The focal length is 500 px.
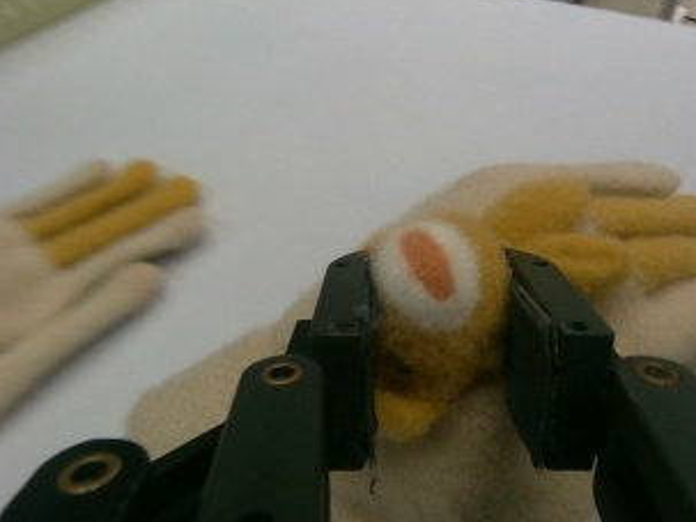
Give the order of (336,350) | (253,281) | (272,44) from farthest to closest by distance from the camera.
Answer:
(272,44), (253,281), (336,350)

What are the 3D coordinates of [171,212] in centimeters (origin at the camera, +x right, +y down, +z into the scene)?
(-7.8, -2.1, 23.1)

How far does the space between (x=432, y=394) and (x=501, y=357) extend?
0.015m

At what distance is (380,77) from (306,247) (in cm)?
13.4

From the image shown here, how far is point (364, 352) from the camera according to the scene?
0.252 feet

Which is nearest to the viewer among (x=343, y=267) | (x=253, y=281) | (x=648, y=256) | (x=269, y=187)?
(x=343, y=267)

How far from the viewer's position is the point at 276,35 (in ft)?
1.120

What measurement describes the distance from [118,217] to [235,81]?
0.127m

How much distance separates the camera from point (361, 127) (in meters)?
0.265

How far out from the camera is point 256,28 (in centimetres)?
35.1

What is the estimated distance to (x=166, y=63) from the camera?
0.334 m

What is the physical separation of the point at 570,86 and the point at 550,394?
0.244m

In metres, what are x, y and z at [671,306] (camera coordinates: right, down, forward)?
(0.080, 0.011, 0.117)

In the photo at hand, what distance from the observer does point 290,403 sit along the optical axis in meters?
0.065

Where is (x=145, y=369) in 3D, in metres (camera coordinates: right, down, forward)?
(-0.073, 0.039, 0.188)

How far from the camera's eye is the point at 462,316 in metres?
0.088

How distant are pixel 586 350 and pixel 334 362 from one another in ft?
0.123

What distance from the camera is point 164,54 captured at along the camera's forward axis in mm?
342

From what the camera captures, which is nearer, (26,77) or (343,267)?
(343,267)

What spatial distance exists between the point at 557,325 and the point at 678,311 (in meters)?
0.066

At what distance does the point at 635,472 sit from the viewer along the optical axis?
0.060 metres

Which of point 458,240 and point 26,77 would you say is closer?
point 458,240
